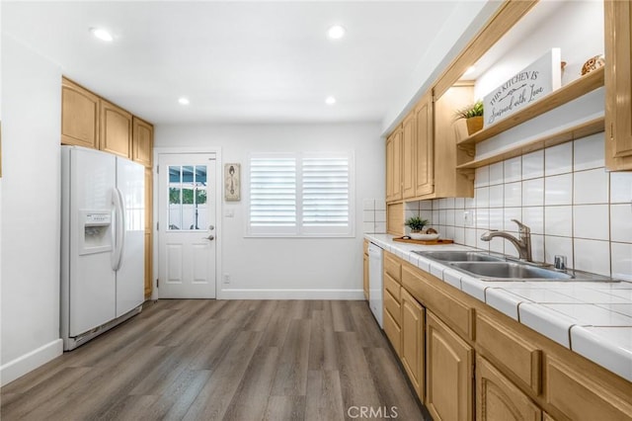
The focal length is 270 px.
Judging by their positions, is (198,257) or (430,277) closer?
(430,277)

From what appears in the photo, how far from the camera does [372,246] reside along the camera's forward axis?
2.98 meters

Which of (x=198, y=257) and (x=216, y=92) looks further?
(x=198, y=257)

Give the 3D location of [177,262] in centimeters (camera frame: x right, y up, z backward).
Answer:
(-193, -72, -382)

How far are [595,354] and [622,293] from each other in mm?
585

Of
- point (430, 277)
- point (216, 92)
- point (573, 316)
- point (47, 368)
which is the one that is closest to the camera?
point (573, 316)

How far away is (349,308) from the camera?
340 centimetres

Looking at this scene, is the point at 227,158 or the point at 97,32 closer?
the point at 97,32

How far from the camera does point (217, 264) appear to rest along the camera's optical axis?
3807 millimetres

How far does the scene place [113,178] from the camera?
2.75m

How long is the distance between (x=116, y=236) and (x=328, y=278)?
251 cm

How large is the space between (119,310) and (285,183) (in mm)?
2356

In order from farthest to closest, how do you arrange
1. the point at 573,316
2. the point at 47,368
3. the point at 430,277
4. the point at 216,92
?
the point at 216,92 > the point at 47,368 > the point at 430,277 > the point at 573,316

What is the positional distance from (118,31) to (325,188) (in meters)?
2.61

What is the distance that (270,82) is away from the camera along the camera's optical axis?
264 cm

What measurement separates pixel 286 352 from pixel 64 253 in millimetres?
2106

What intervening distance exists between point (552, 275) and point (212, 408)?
1.99m

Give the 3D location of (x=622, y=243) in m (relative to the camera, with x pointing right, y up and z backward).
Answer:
(1.24, -0.13, -1.11)

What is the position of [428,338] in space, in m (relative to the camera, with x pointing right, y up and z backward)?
(0.62, -0.70, -1.50)

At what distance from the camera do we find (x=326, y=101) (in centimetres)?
308

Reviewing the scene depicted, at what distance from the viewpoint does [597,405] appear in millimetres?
575

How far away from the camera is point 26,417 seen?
63.4 inches

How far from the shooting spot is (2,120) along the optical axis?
1943 mm
